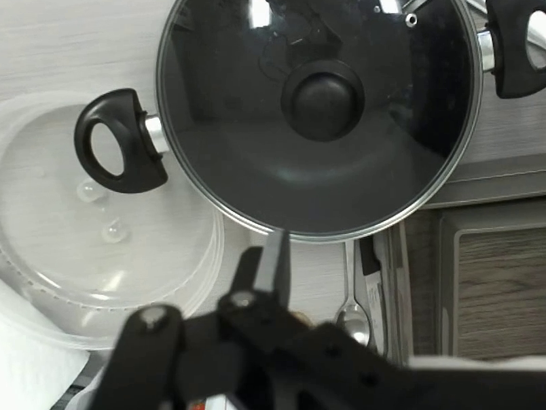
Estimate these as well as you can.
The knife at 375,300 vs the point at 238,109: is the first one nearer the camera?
No
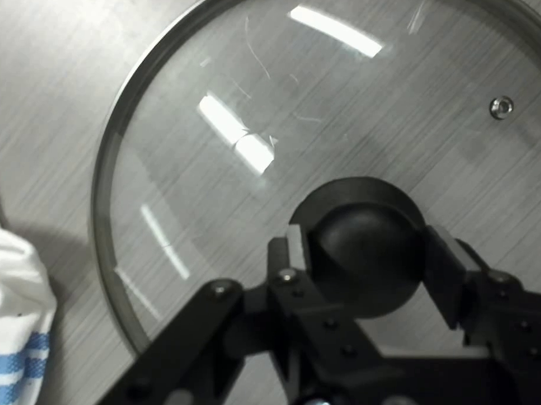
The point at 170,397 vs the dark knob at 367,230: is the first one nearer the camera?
Yes
